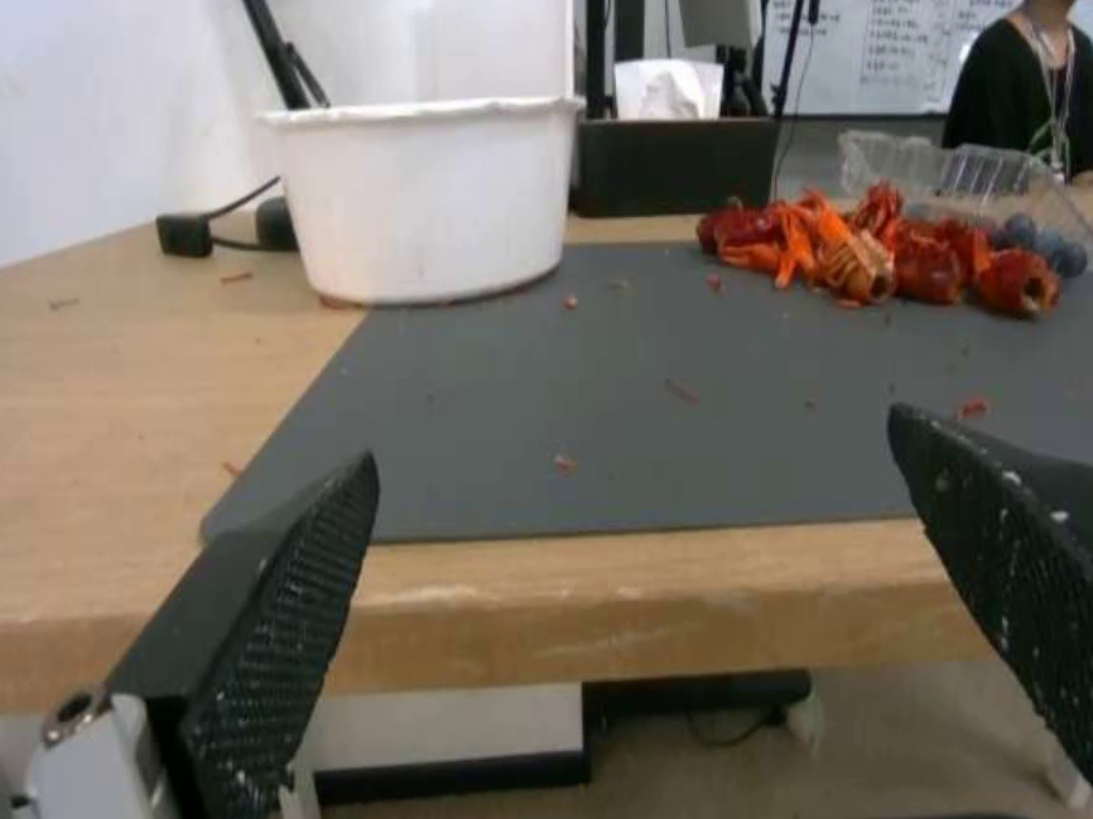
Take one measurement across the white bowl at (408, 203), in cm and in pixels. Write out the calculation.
Physical size ≈ 18.6 cm
Opposite edges: (291, 210), (567, 194)
Size in pixels = √((567 - 291)² + (210 - 194)²) = 276 px
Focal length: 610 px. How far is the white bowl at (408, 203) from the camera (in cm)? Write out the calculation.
Depth = focal length × physical size / size in pixels = 610 × 18.6 / 276 = 41.1 cm
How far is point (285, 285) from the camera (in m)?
0.476
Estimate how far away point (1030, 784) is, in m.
1.109
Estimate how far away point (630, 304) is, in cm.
40.5
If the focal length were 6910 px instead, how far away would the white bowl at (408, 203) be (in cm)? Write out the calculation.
Depth = focal length × physical size / size in pixels = 6910 × 18.6 / 276 = 465.7 cm
